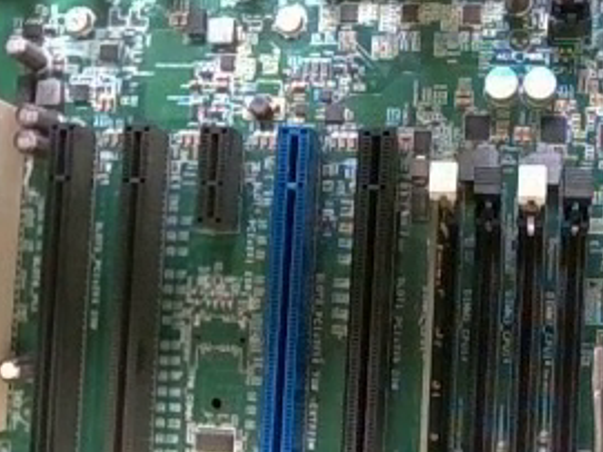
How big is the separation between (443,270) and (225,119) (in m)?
0.071

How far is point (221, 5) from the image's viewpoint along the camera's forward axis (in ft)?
0.789

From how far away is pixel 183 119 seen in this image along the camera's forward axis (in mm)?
240

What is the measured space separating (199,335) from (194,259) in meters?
0.020

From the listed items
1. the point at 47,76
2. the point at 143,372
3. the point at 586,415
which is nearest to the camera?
the point at 586,415

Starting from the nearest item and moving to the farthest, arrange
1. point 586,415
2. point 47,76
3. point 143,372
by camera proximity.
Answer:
point 586,415, point 143,372, point 47,76

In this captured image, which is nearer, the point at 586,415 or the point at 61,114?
the point at 586,415

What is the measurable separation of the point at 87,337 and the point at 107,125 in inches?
2.23

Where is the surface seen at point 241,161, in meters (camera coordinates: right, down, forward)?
(-0.015, -0.016, 0.232)

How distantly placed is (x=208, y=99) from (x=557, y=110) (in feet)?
0.298

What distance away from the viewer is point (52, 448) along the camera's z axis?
228 mm

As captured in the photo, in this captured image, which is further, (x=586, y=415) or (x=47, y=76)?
(x=47, y=76)

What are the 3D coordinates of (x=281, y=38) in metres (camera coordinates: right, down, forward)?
(-0.005, -0.048, 0.236)

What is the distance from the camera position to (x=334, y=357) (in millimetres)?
221

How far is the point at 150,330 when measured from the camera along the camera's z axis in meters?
0.232

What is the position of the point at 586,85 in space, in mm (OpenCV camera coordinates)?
(71, -35, 214)

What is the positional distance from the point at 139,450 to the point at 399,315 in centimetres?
7.5

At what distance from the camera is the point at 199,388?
0.229 meters

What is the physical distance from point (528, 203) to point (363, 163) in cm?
4.2

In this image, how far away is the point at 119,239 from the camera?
0.234m

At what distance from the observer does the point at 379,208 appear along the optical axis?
21.4 cm

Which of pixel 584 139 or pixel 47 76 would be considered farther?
pixel 47 76

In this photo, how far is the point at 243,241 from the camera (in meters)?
0.231
